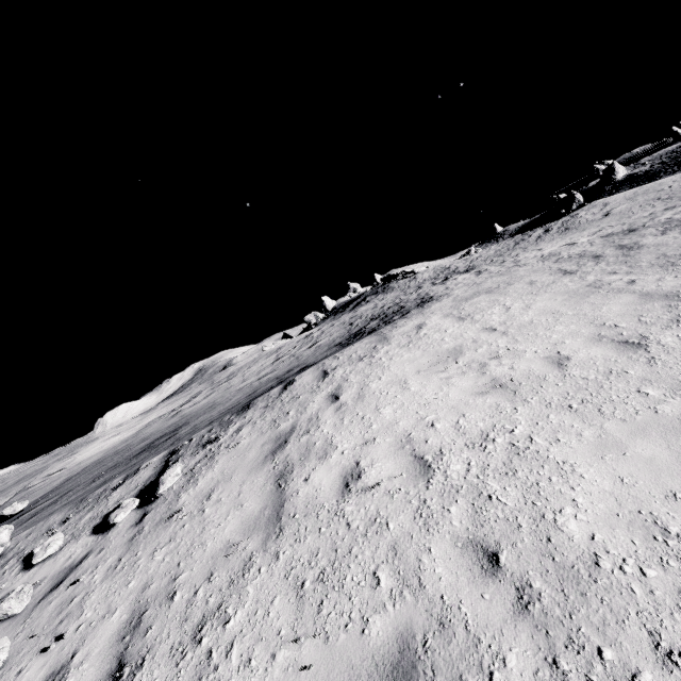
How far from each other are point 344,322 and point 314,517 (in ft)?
69.5

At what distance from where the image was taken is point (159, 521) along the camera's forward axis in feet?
19.0

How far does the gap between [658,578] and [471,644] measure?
1525 mm

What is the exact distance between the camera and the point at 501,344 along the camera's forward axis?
7285 millimetres

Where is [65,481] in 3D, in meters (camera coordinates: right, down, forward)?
(-11.38, 5.83, 14.09)

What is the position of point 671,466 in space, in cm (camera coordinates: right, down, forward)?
(331, 126, 340)

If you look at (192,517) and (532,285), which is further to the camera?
(532,285)

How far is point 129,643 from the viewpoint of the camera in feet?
13.0

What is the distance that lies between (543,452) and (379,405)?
2.75 meters

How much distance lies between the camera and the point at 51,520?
741 centimetres

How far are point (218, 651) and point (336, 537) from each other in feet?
5.10

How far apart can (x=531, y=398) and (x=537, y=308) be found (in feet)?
13.7

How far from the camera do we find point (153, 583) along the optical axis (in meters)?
4.61

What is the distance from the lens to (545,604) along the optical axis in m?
2.74

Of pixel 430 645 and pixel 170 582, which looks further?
pixel 170 582

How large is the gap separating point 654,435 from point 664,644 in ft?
7.28

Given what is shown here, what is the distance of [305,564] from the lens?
3924mm

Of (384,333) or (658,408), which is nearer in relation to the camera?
(658,408)

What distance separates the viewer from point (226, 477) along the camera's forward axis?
617 cm

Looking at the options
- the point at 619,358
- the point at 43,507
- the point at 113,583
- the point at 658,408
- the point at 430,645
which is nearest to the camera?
the point at 430,645

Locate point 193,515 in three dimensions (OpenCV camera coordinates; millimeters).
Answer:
(-2408, 2859, 5562)

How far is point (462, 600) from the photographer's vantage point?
300cm

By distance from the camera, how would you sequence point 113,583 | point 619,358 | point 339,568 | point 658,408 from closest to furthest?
point 339,568, point 658,408, point 113,583, point 619,358
